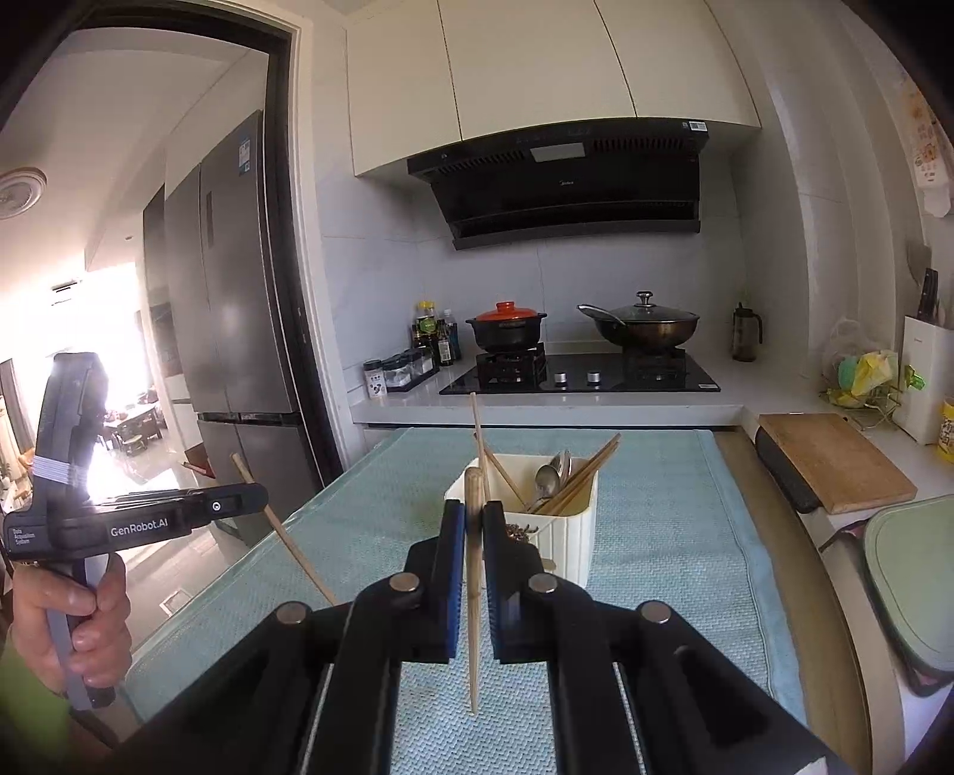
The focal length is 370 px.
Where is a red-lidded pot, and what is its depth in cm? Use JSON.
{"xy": [505, 325], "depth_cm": 103.0}
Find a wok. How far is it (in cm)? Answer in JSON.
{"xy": [641, 322], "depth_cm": 83.3}
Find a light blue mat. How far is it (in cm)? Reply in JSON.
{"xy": [668, 537], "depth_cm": 43.3}
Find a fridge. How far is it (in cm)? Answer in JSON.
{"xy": [239, 310], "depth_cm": 100.4}
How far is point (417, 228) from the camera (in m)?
1.346
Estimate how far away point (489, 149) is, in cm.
82.8
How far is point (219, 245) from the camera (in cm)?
95.6
